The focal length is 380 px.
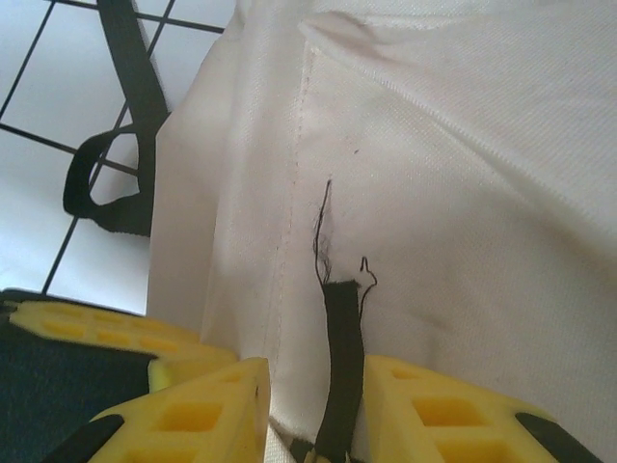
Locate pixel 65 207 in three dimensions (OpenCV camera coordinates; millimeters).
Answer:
(-152, -17, 237)

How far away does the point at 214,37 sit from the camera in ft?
0.762

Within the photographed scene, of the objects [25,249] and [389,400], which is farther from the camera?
[25,249]

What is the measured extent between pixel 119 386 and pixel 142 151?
17.6 centimetres

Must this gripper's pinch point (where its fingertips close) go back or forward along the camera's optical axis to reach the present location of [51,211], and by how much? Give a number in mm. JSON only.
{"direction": "forward", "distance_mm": 146}

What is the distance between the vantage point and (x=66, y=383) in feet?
0.265

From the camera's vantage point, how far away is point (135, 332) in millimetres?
108

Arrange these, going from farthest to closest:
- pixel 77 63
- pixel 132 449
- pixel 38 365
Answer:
pixel 77 63 > pixel 38 365 > pixel 132 449

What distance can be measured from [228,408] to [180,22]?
25.1cm

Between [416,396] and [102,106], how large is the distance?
259 mm

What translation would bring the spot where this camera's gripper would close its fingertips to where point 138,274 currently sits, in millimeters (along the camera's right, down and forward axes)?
(-98, -12, 122)

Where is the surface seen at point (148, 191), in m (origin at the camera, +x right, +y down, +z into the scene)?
(-0.093, -0.026, 0.222)

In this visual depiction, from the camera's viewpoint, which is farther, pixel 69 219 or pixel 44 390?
pixel 69 219

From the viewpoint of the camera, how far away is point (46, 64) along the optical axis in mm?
265

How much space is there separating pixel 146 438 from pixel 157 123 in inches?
8.20

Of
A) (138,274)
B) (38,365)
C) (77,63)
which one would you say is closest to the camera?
(38,365)

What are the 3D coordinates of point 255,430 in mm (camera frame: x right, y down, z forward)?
(-10, 39, 75)

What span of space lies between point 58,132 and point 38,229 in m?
0.065

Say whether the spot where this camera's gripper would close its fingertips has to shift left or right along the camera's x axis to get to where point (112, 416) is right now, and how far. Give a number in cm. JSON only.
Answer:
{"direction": "left", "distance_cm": 3.5}

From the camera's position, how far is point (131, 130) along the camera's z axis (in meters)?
0.234

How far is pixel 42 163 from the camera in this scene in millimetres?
248

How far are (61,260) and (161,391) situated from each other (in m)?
0.200

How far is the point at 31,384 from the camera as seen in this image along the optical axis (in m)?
0.077

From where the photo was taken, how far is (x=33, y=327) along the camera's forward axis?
0.086 metres

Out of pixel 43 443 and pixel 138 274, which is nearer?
pixel 43 443

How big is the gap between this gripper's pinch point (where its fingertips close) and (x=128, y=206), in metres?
0.176

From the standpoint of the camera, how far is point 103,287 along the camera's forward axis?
0.219m
